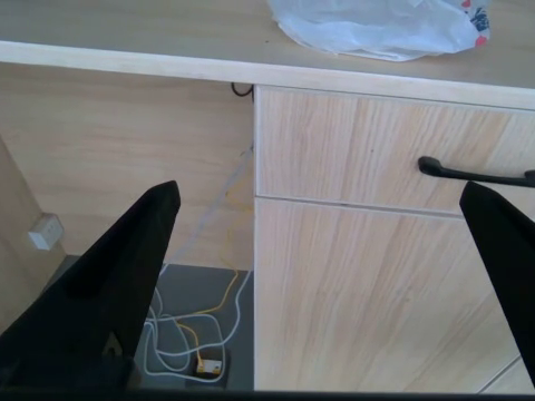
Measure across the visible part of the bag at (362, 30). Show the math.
Actual span ≈ 18.6 cm
Edge pixels: (283, 30), (488, 30)
Apparent span = 488 − 283 = 205 px
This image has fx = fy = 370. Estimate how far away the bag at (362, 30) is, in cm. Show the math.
Depth = focal length × actual span / apparent span = 370 × 18.6 / 205 = 33.6 cm
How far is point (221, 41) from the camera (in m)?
0.332
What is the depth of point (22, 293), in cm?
108.5
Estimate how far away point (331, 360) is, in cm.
66.8
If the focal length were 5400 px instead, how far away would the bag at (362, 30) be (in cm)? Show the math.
Depth = focal length × actual span / apparent span = 5400 × 18.6 / 205 = 490.0 cm
